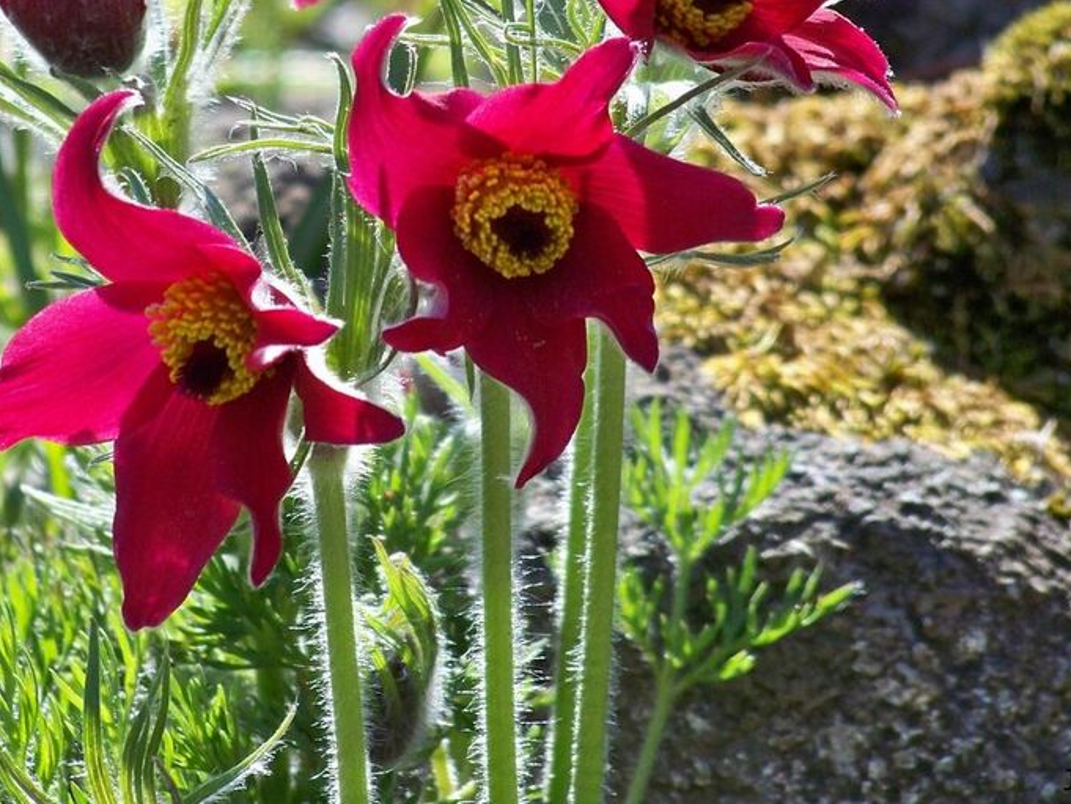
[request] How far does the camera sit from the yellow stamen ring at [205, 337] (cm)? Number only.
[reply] 33.2
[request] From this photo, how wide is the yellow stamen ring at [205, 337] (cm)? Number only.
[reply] 1.5
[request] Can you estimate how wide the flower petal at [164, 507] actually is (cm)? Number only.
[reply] 1.4
